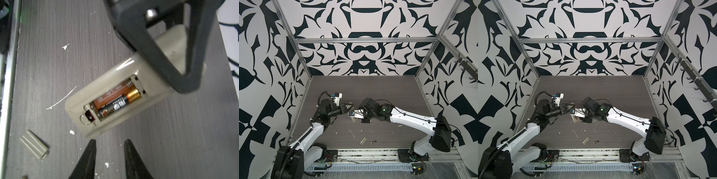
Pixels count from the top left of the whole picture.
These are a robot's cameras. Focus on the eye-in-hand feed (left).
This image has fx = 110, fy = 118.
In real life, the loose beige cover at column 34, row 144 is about 2.4 inches long.
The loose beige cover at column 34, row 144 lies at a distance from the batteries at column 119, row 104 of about 8.7 inches.
